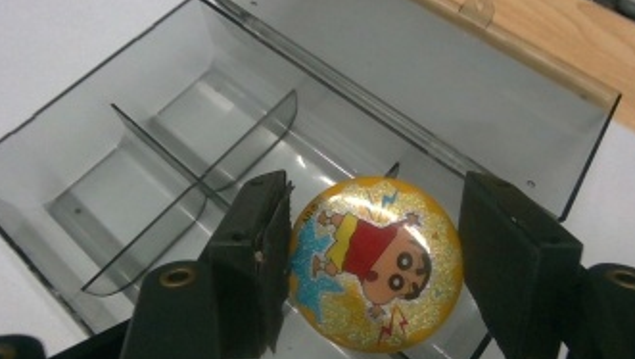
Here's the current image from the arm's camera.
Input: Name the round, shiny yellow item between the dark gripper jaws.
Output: A cartoon badge
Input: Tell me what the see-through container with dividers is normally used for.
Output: It is normally used for storing and sorting small items.
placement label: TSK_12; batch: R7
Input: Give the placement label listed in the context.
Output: The placement label is TSK_12.
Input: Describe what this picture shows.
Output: A gripper's dark jaws are on either side of a round yellow cartoon badge above an open, clear plastic box with dividers.
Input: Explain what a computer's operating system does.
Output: It manages the computer's hardware and lets other programs run.
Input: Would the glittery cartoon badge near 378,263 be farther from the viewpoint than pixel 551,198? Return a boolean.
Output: False
